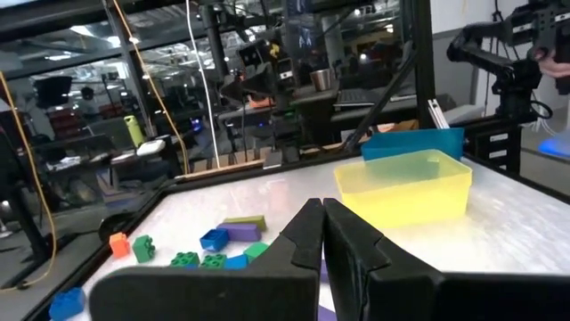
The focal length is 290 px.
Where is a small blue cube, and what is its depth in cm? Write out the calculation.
Location: (215, 241)
Edge pixels: (199, 240), (228, 240)
Size in the image = 228 − 199 = 29 px
Physical size ≈ 4.5 cm
Depth = focal length × physical size / size in the image = 290 × 4.5 / 29 = 45.0 cm
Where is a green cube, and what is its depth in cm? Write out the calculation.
Location: (184, 259)
Edge pixels: (172, 259), (199, 259)
Size in the image = 199 − 172 = 27 px
Physical size ≈ 3.8 cm
Depth = focal length × physical size / size in the image = 290 × 3.8 / 27 = 40.8 cm
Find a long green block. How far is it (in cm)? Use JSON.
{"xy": [256, 219], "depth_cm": 48.7}
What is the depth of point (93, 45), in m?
3.154
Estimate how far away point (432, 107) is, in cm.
74.1
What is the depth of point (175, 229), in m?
0.568
